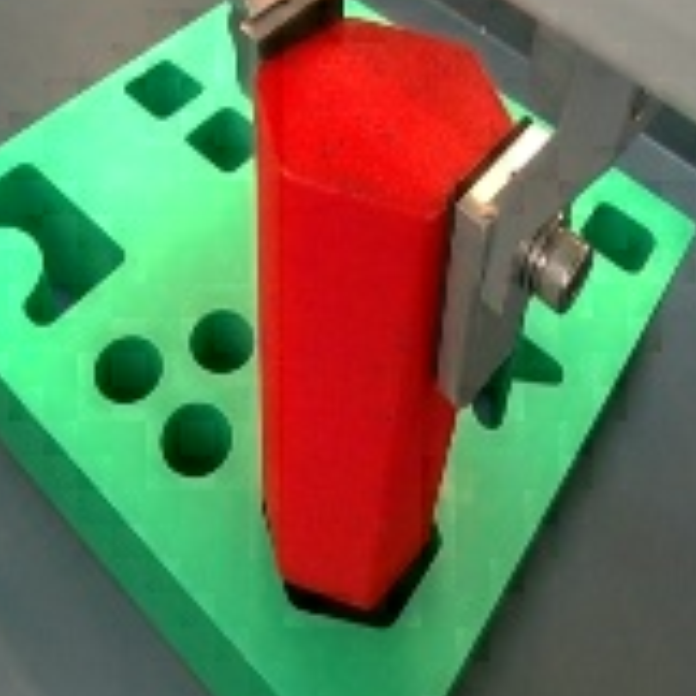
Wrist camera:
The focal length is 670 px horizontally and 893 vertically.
(1) Compare the depth of the surface at [320, 560] and the surface at [178, 62]; which is closer to the camera? Tell me briefly.
Solution: The surface at [320, 560], it seems.
(2) What's the z-distance of the surface at [272, 169] from the camera? Tell me briefly.
Solution: About 11.9 cm.
(3) So how far away from us is the surface at [453, 281] in this picture? Tell me briefly.
Solution: It's about 11.9 cm away.
(4) What is the Euclidean distance between the surface at [255, 23] and the surface at [272, 169]? Tell me briefly.
Solution: Straight line: 2.8 cm.
(5) The surface at [255, 23] closer than the surface at [668, 586]? True or false?
Solution: true
(6) How far into the scene is the surface at [401, 427], counting from the camera? Tell me briefly.
Solution: It's 13.3 cm away.
(7) From the surface at [320, 560], how far is the surface at [668, 586]? Tell me briefly.
Solution: Looks like 16.3 cm.
